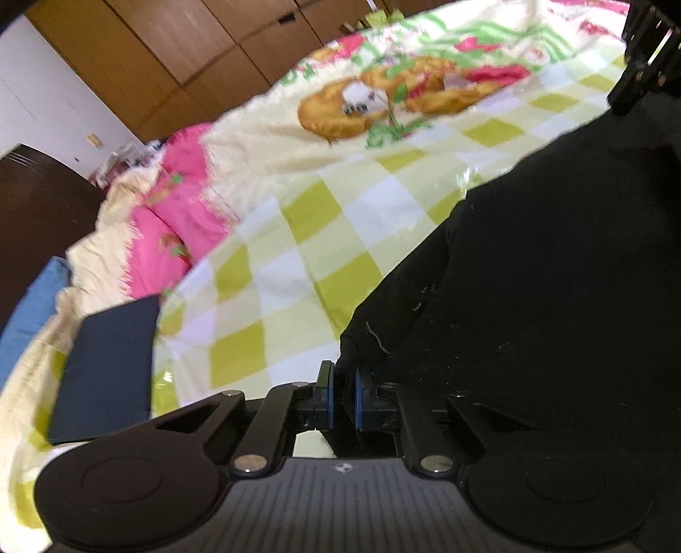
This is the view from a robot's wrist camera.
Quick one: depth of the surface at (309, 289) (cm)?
25.7 cm
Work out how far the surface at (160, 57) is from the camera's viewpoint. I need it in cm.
115.0 cm
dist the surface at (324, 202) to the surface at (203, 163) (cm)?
45.1 cm
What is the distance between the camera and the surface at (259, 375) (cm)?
22.5 cm
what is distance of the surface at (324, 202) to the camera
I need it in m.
0.296 m
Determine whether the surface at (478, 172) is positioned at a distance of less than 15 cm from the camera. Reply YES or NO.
NO
